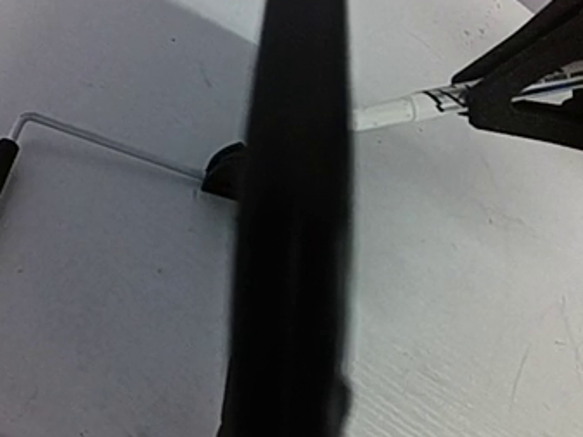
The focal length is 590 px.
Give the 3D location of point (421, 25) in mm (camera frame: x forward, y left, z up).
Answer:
(473, -110, 164)

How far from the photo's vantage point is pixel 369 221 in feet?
1.079

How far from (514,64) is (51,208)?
0.674ft

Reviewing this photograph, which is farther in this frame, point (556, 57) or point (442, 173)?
point (442, 173)

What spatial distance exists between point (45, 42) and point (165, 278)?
0.517 feet

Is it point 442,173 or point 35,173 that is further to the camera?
point 442,173

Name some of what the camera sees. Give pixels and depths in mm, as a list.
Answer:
- worktop (531, 353): 324 mm

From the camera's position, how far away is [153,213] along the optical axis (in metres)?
0.276

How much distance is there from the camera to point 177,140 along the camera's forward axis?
30.5 cm

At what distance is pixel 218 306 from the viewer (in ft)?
0.866

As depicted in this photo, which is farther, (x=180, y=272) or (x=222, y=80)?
(x=222, y=80)

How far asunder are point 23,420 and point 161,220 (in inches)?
4.52

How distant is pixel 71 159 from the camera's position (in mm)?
273

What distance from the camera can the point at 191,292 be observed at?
26.2cm

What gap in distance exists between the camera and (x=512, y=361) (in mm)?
315

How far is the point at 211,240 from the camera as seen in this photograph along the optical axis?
0.924 ft

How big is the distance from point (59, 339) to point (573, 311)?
1.023 feet

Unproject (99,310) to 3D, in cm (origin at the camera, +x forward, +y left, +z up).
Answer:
(24.0, 8.2, -4.0)
